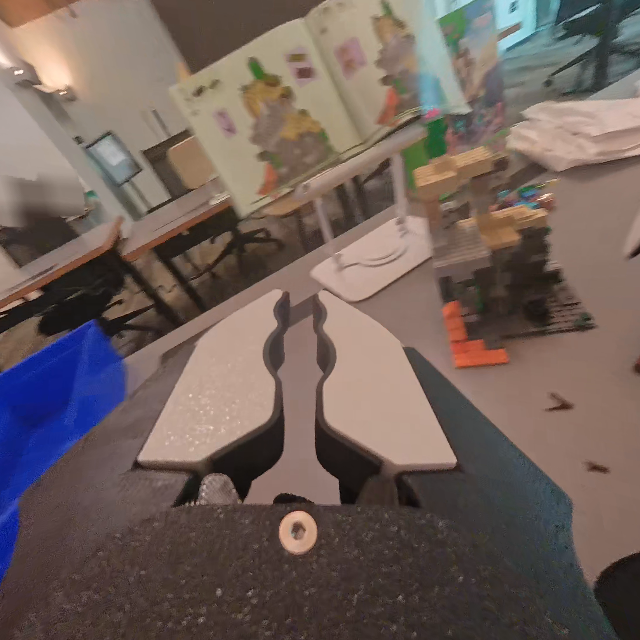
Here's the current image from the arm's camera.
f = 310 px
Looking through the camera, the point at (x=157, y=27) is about four hundred eighteen centimetres away.
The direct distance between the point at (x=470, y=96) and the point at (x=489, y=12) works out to eleven centimetres.
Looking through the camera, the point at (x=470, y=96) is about fifty-six centimetres away.
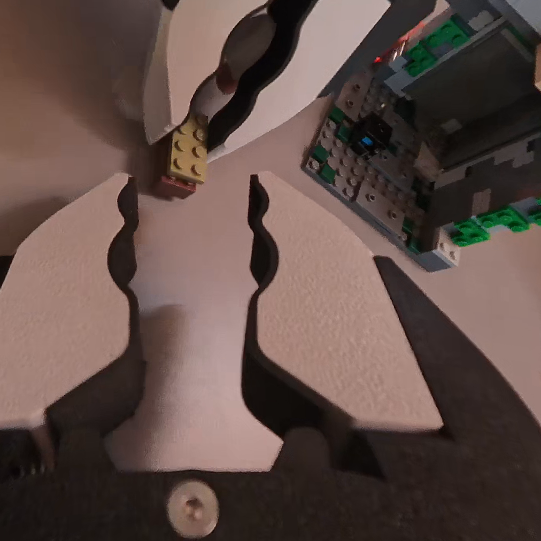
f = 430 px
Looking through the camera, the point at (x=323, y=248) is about ten centimetres away.
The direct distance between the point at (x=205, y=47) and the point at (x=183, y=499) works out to thirteen centimetres.
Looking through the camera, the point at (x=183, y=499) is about six centimetres away.
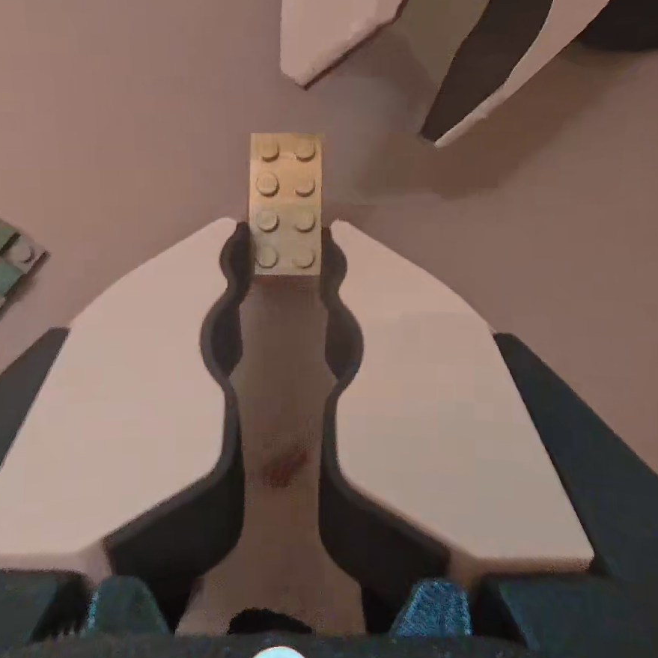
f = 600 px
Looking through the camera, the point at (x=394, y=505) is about seven centimetres away.
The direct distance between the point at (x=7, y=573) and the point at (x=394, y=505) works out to four centimetres.
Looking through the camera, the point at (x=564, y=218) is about twenty-one centimetres away.
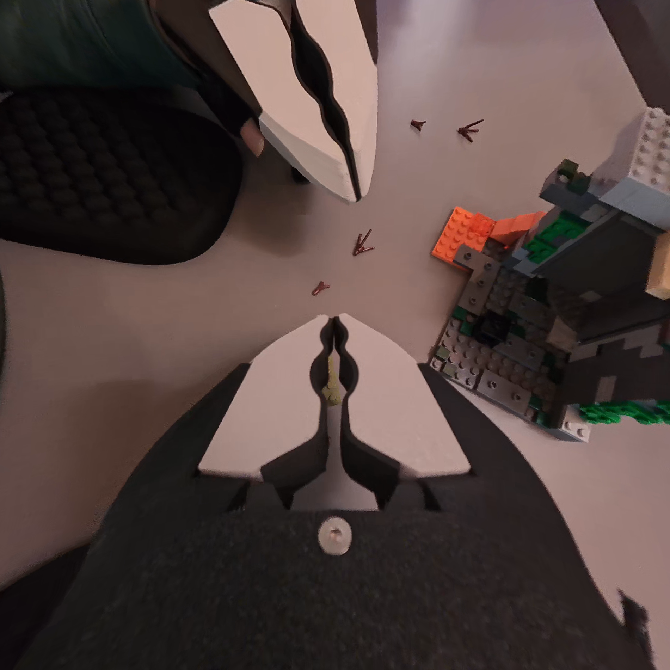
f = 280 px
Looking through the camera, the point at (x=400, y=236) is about twenty-two centimetres away.
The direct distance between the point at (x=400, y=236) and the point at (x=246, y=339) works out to fourteen centimetres.
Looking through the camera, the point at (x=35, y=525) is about fifteen centimetres away.
